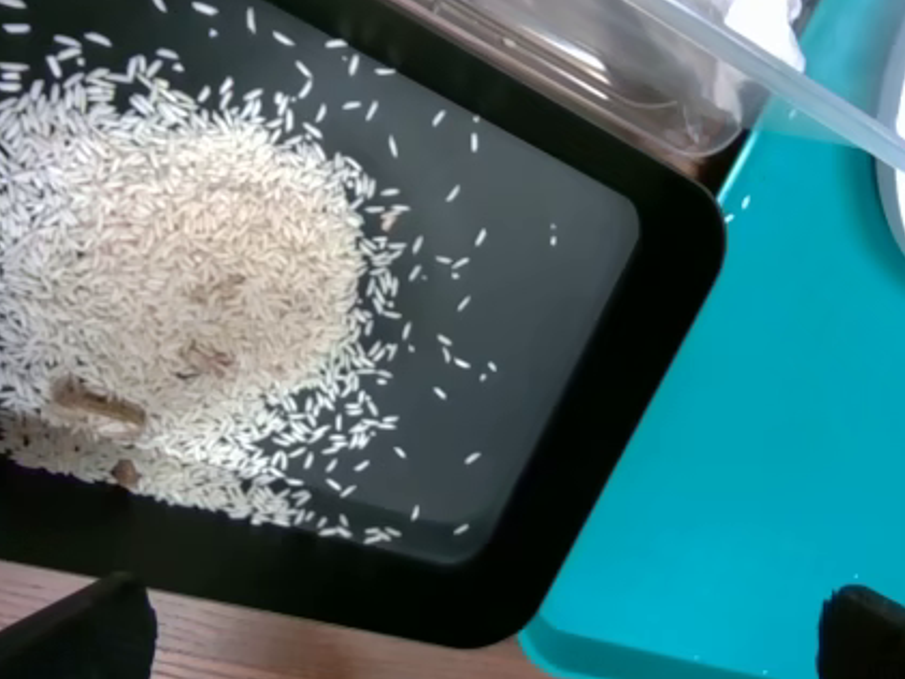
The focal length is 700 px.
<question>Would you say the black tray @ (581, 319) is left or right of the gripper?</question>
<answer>right</answer>
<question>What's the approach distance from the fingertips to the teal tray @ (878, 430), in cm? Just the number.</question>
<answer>22.3</answer>
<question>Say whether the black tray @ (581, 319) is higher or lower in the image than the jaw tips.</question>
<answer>higher</answer>
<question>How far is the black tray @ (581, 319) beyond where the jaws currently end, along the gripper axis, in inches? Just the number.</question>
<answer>7.2</answer>
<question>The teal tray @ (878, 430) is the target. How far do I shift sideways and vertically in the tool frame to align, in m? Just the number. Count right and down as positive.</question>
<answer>[0.191, 0.108]</answer>
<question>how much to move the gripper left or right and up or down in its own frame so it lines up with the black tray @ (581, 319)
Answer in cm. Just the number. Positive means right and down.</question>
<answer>[3.6, 3.2]</answer>
